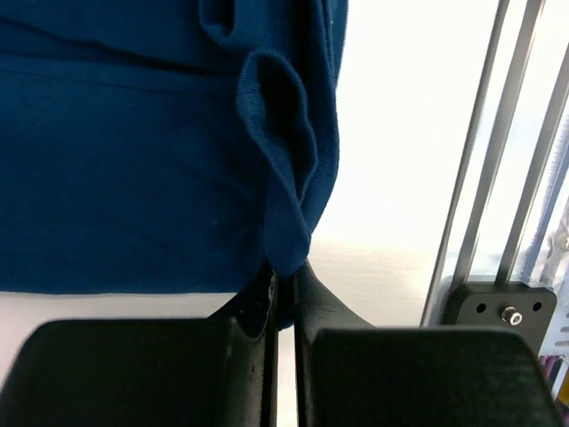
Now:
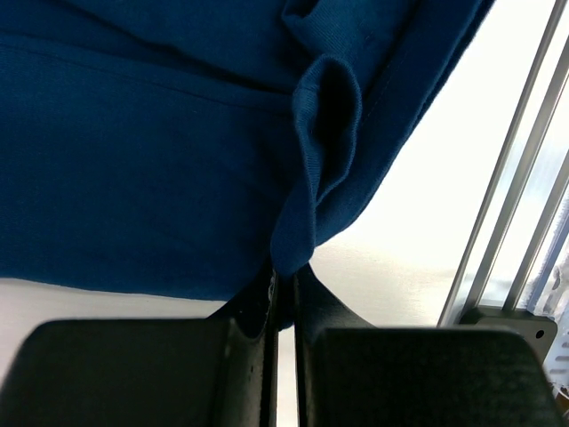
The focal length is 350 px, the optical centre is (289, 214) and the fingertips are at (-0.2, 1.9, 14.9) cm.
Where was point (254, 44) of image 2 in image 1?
[175, 32]
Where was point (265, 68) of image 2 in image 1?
[190, 52]
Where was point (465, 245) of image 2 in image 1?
[444, 221]
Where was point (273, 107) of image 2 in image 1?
[208, 90]
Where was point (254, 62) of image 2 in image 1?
[179, 48]
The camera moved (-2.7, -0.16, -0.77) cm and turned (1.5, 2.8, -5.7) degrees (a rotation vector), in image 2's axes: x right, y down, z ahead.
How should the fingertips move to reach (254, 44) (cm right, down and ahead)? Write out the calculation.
Same point in image 1: (175, 32)
Lens distortion: small
Without the rotation = (175, 32) rotated by (-1.5, -2.8, 5.7) degrees = (176, 29)
Parallax in x = 176 − 254 = -78 px
Pixels from centre = 176 − 289 = -113 px
Depth = (focal length × move right − pixels from centre × move ahead) / parallax = (350 × (-2.7) − (-113) × (-0.77)) / (-78) = (-945 − 87.01) / (-78) = -1032.01 / (-78) = 13.2 cm
Right of the camera = (x − centre x) × depth / focal length = (254 − 289) × 13.2 / 350 = -1.3 cm
Down from the camera = (y − centre y) × depth / focal length = (44 − 214) × 13.2 / 350 = -6.4 cm
From the fingertips = (right, down, depth) − fingertips = (-1.3, -6.4, 13.2) − (-0.2, 1.9, 14.9) = (-1.1, -8.3, -1.7) cm
If I closed now, would that point be between the fingertips? no
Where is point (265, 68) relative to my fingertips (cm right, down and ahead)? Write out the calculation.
Same point in image 1: (190, 52)
Lens distortion: small
Without the rotation = (190, 52) rotated by (-1.5, -2.8, 5.7) degrees = (189, 51)
Parallax in x = 189 − 265 = -76 px
Pixels from centre = 189 − 289 = -100 px
Depth = (focal length × move right − pixels from centre × move ahead) / parallax = (350 × (-2.7) − (-100) × (-0.77)) / (-76) = (-945 − 77) / (-76) = -1022 / (-76) = 13.4 cm
Right of the camera = (x − centre x) × depth / focal length = (265 − 289) × 13.4 / 350 = -0.9 cm
Down from the camera = (y − centre y) × depth / focal length = (68 − 214) × 13.4 / 350 = -5.6 cm
From the fingertips = (right, down, depth) − fingertips = (-0.9, -5.6, 13.4) − (-0.2, 1.9, 14.9) = (-0.7, -7.5, -1.5) cm
If I closed now, would that point be between the fingertips? no
